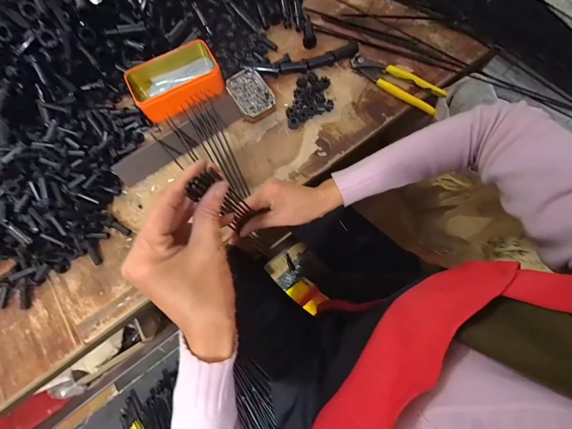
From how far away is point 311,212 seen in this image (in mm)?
368

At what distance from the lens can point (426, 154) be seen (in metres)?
0.352

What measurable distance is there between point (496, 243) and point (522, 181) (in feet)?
1.048

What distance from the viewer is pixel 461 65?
18.10 inches

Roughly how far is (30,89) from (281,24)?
0.426 metres

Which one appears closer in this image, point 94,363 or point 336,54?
point 336,54

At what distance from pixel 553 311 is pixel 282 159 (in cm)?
35.4

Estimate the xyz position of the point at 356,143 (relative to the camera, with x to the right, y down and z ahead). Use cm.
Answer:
(11.4, -11.5, 44.0)

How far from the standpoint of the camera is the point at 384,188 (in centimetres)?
38.3

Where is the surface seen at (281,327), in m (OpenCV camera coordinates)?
(-0.008, 0.209, 0.500)

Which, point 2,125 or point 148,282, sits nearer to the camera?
point 148,282

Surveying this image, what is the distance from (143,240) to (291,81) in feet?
1.305

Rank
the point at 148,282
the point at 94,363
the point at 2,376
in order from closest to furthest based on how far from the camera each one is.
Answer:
the point at 148,282, the point at 2,376, the point at 94,363

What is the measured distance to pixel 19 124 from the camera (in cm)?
42.4

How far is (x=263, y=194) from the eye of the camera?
35.0 cm

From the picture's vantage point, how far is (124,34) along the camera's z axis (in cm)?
46.5

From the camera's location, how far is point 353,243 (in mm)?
486

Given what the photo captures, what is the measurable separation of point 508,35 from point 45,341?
851 mm

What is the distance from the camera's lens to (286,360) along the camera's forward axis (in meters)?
0.474

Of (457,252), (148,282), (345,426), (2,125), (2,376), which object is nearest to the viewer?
(148,282)

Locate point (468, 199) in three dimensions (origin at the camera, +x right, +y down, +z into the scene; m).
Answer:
(0.327, -0.028, 0.486)

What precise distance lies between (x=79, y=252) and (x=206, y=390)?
319 mm

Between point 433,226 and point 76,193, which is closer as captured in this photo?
point 76,193
